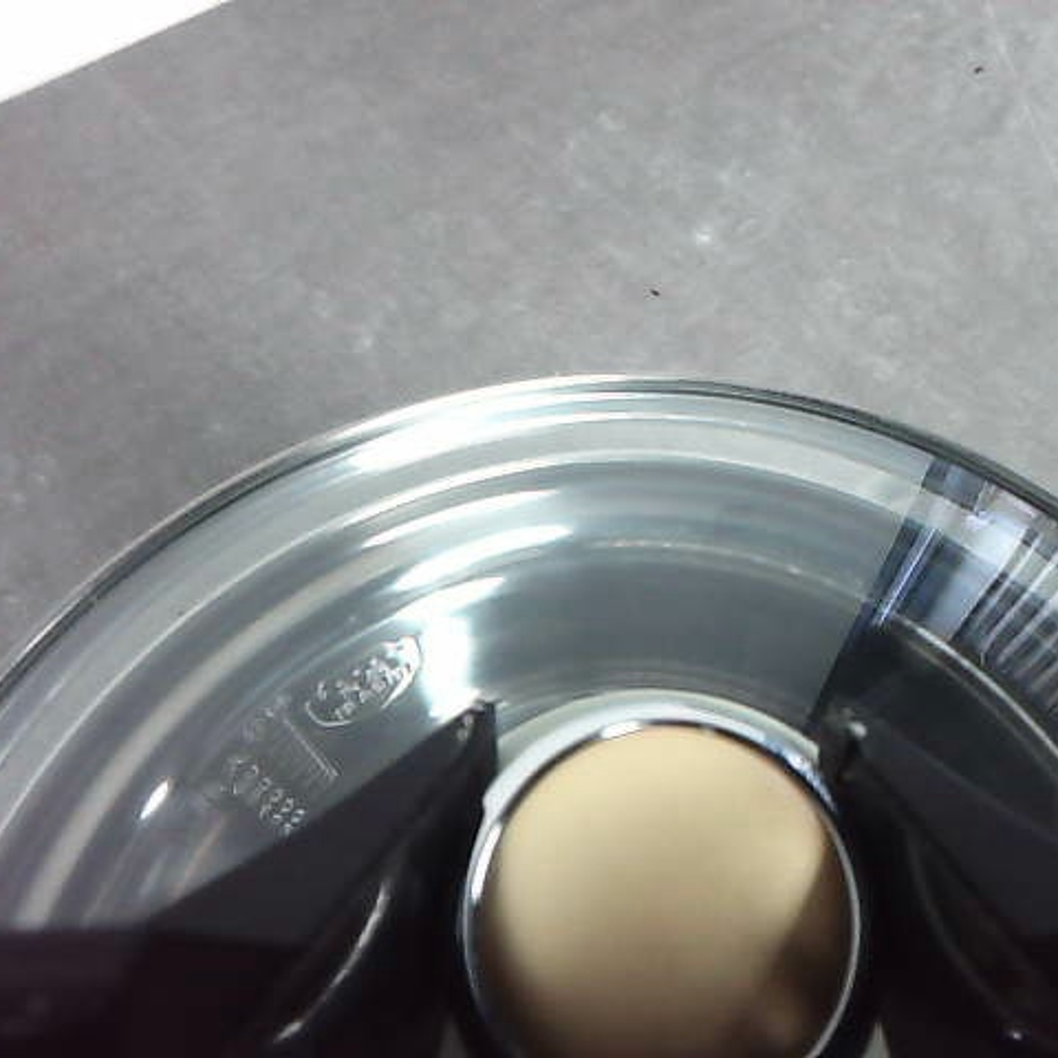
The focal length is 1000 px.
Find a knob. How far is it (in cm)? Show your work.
Position in the image: (664, 893)
Edge pixels: (468, 876), (854, 876)
Apparent span = 854 - 468 = 386 px
Real span ≈ 3.9 cm
Depth = focal length × real span / apparent span = 1000 × 3.9 / 386 = 10.1 cm
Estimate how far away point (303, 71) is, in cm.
49.0
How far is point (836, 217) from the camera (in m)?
0.455
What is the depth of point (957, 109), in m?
0.494
